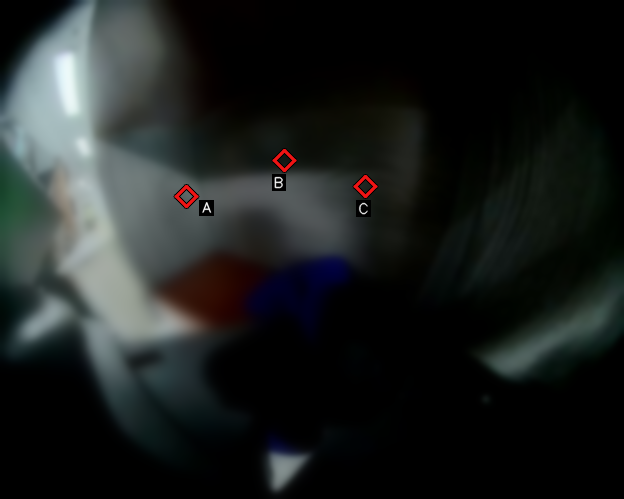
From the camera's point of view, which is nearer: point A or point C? point C
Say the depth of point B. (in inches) approximately 4.8 inches
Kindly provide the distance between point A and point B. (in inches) approximately 6.4 inches
